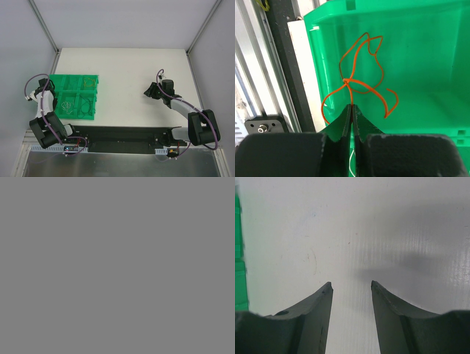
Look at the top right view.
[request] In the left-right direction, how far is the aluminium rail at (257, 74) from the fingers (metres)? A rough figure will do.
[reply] Left: 0.14 metres
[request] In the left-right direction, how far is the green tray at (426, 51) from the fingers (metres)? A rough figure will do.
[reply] Right: 0.09 metres
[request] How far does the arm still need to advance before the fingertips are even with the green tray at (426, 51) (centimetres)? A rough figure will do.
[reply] 7 centimetres
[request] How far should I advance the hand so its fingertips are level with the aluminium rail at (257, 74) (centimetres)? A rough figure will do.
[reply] 7 centimetres
